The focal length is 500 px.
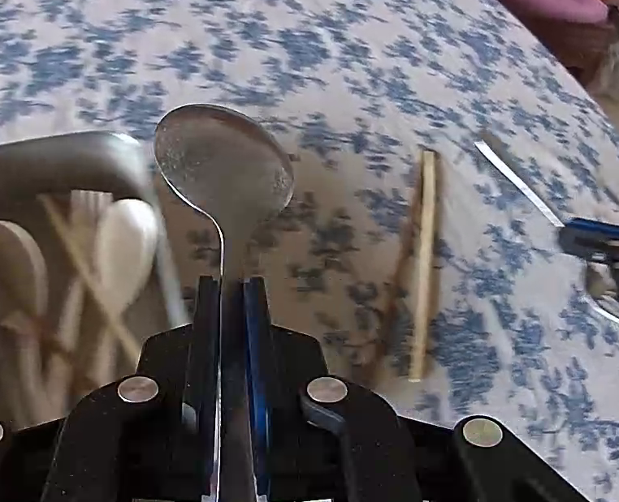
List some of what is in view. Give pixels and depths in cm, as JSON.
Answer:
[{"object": "grey tray", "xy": [38, 156], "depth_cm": 25.6}, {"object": "metal spoon", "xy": [225, 177], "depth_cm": 14.3}]

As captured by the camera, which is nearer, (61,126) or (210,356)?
(210,356)

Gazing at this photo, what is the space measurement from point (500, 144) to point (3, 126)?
1.371 feet

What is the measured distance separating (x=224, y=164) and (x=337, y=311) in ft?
0.564

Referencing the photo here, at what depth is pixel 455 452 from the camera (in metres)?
0.073

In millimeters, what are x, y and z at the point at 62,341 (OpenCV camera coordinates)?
(-130, 53, 244)

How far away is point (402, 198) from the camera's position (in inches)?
14.24

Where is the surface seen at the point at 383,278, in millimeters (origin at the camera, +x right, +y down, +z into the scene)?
(48, 18, 320)

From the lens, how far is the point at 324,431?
3.18 inches

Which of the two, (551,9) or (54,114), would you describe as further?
(551,9)

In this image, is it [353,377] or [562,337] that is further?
[562,337]

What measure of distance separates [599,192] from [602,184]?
16mm

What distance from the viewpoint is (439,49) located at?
49.3 centimetres

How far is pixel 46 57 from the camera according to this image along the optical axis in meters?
0.362

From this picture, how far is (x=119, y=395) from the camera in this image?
78mm

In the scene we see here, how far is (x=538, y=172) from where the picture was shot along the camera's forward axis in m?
0.416

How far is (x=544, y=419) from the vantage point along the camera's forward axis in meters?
0.288

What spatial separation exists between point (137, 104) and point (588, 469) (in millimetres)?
421
